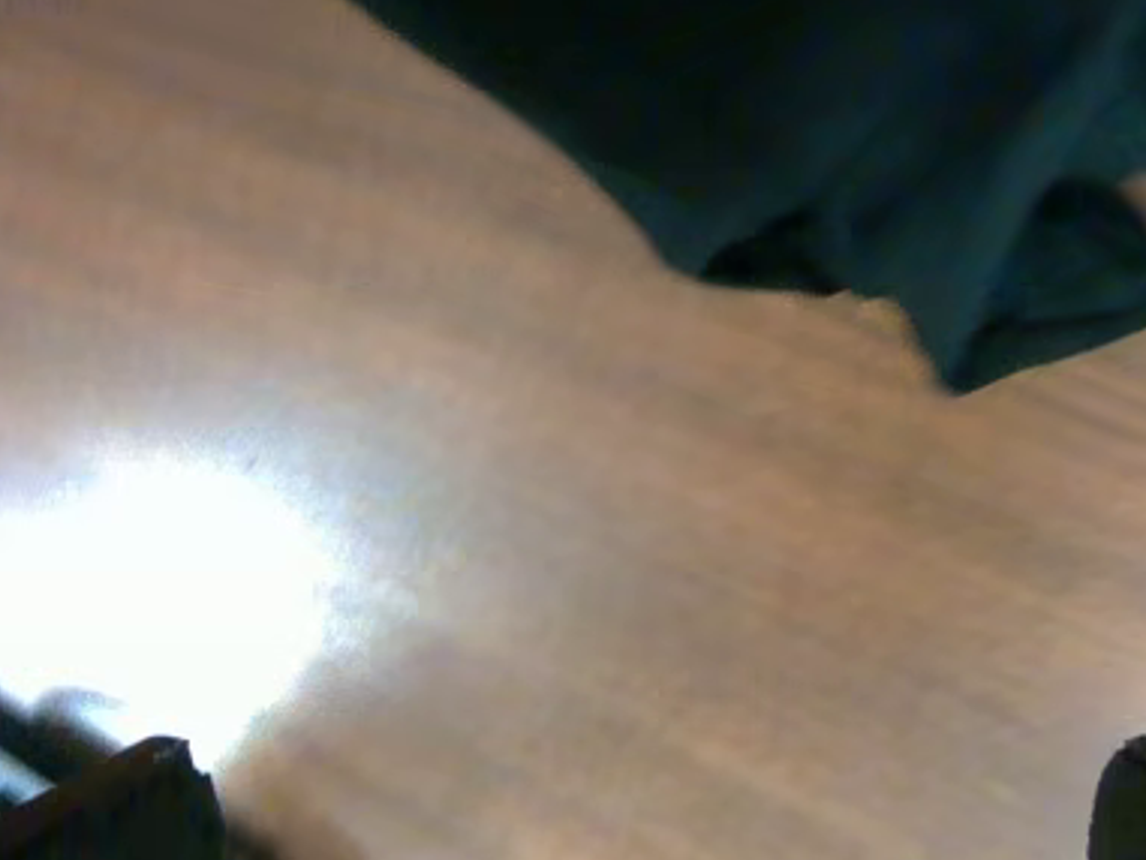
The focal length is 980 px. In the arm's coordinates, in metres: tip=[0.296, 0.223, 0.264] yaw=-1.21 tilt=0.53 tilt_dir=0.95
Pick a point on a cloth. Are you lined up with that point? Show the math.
Cloth: at (861, 82)
Spot straight below the gripper: (885, 535)
Gap right in the image ≈ -0.008 m
Gap up in the image ≈ 0.160 m
Image right, in the arm's axes = (cos(yaw), sin(yaw)) = (cos(-1.21), sin(-1.21)) = (0.353, -0.936)
Image up, in the arm's axes = (-sin(yaw), cos(yaw)) = (0.936, 0.353)
Move = gap right × image right + gap up × image up = -0.008 × (0.353, -0.936) + 0.160 × (0.936, 0.353) = (0.147, 0.064) m
Target = tip + move = (0.296, 0.223) + (0.147, 0.064) = (0.443, 0.287) m
Distance to move = √(0.147² + 0.064²) = 0.160 m
Lined up (within 0.02 m)? 0.160 ≥ 0.02, so no
